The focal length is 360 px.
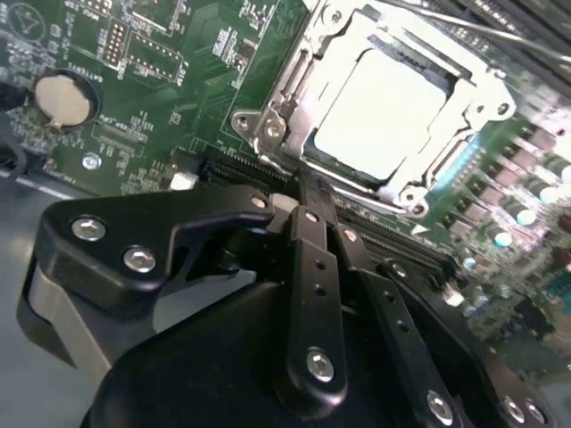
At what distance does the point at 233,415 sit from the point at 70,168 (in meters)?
0.14

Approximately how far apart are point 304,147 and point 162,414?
11.7 cm

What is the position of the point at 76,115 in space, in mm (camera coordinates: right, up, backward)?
(-82, 39, -139)

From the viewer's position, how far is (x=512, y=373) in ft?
0.29

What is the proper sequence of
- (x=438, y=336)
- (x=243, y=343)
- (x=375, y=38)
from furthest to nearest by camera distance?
(x=375, y=38) > (x=438, y=336) > (x=243, y=343)

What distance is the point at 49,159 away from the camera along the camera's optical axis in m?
0.15

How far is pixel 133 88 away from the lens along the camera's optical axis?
14.0cm

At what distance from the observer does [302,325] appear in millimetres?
70

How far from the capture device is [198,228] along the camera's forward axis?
89 mm

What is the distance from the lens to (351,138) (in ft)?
0.48

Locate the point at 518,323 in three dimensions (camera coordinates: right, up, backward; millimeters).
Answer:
(144, -68, -214)

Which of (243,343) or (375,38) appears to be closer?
(243,343)

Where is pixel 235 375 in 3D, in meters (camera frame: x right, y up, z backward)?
(-0.008, -0.028, -0.061)

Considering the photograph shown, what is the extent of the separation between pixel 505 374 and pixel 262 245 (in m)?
0.07

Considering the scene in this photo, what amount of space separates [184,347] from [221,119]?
10.6 centimetres

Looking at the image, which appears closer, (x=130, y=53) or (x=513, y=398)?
(x=513, y=398)

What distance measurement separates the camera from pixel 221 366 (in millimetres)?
62

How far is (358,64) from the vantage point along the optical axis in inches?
5.12

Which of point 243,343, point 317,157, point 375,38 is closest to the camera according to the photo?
point 243,343

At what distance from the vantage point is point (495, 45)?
0.13m

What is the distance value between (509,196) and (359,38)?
10.9 cm

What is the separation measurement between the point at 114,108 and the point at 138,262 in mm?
100

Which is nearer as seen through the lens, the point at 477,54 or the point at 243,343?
the point at 243,343
